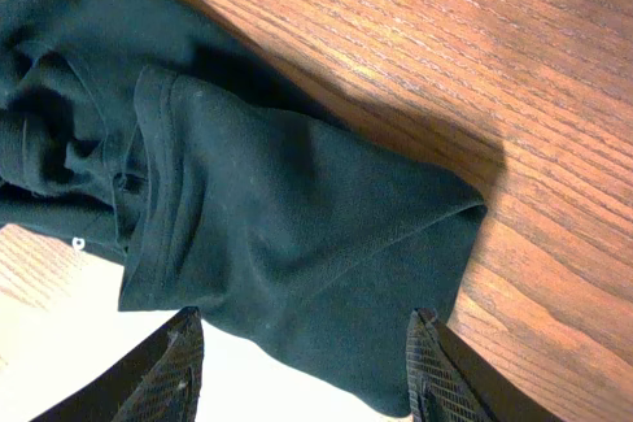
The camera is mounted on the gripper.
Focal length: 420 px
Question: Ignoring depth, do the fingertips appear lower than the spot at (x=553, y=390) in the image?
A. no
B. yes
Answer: A. no

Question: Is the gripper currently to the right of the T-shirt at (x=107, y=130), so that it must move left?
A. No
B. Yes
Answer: B. Yes

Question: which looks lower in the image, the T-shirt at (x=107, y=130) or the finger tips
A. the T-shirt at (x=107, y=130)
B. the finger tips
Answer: B. the finger tips

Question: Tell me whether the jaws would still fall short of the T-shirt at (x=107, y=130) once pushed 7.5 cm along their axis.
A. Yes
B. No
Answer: A. Yes

